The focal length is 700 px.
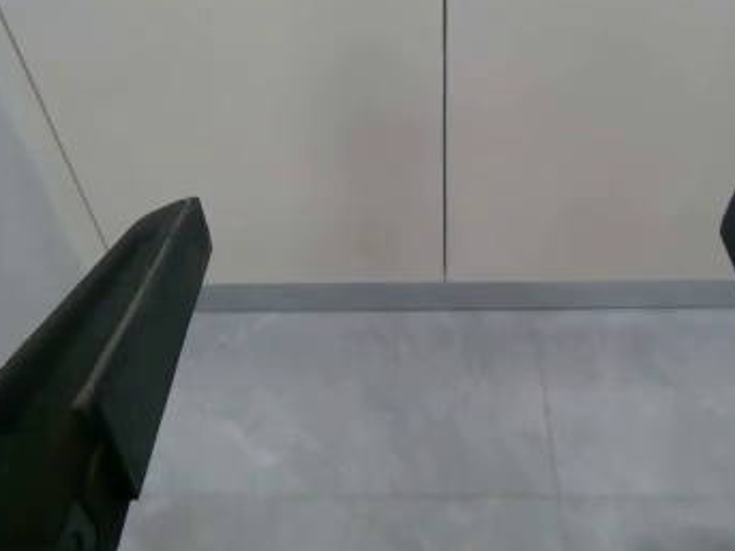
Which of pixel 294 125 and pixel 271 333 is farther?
pixel 271 333

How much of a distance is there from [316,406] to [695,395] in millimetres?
483

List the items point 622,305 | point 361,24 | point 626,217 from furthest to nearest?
point 622,305
point 626,217
point 361,24

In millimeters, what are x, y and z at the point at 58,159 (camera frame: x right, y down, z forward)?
(-323, -122, 749)

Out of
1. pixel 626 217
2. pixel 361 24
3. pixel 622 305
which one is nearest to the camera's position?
pixel 361 24

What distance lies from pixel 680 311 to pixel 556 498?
344mm

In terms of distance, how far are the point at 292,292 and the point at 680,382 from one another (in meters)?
0.530

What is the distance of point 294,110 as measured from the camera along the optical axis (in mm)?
692

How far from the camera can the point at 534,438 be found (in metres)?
0.846

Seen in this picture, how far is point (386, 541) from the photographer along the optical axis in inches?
30.64

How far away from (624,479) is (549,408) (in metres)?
0.123

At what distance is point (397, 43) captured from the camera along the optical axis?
632 mm

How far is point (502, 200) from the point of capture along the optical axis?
2.518 ft

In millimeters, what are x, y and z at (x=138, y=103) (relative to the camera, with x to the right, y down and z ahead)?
(-224, -169, 694)

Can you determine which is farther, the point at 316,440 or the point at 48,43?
the point at 316,440

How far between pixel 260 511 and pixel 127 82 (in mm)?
486

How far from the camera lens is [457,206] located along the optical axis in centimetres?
77.9

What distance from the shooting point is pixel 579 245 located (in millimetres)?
814

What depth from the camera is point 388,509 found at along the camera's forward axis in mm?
803

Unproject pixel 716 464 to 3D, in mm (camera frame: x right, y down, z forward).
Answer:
(410, 222, 797)

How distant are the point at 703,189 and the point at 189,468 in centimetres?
67.7

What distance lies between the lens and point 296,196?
30.46 inches

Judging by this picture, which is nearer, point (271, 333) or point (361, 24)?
point (361, 24)
